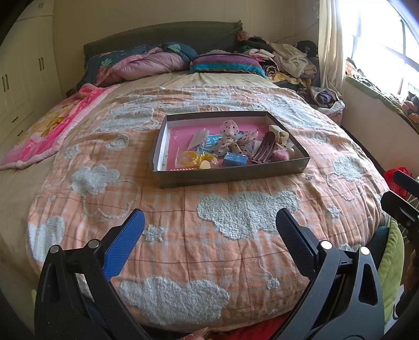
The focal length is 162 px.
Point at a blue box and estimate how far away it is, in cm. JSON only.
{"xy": [235, 159], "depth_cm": 28.6}
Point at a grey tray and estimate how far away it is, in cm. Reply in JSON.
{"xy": [230, 176], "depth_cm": 27.4}
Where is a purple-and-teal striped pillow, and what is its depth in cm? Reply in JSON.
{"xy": [225, 63], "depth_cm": 107.7}
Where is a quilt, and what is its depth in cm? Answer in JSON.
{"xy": [236, 235], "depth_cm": 21.6}
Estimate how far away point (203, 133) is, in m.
0.363
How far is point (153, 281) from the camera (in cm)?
16.6
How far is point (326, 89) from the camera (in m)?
1.250
